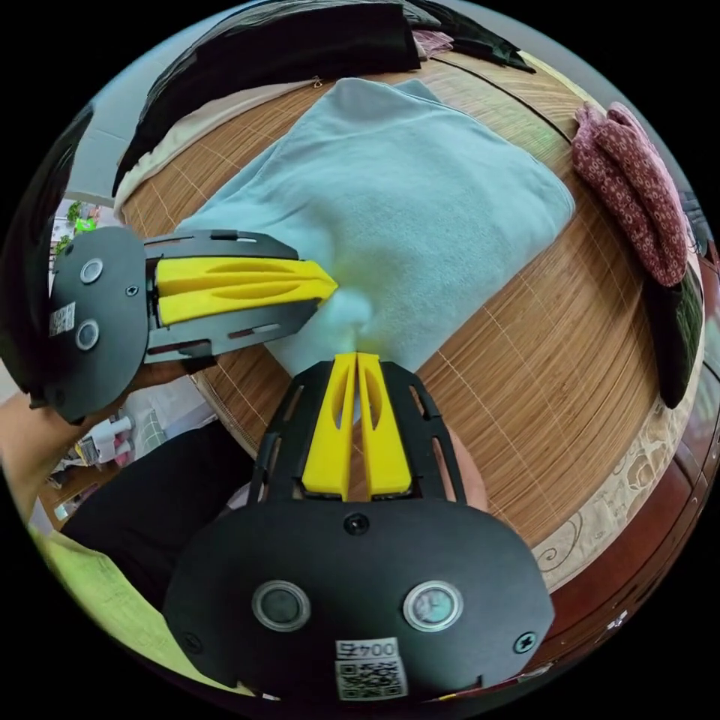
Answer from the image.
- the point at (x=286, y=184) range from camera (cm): 17
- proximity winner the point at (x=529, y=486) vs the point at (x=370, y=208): point at (x=370, y=208)
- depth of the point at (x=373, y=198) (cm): 15
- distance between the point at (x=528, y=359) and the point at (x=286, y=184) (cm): 35
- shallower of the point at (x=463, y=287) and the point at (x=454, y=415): point at (x=463, y=287)
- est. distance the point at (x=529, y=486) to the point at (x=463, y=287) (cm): 33
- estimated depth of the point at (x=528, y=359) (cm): 21
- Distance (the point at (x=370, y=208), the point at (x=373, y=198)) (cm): 1
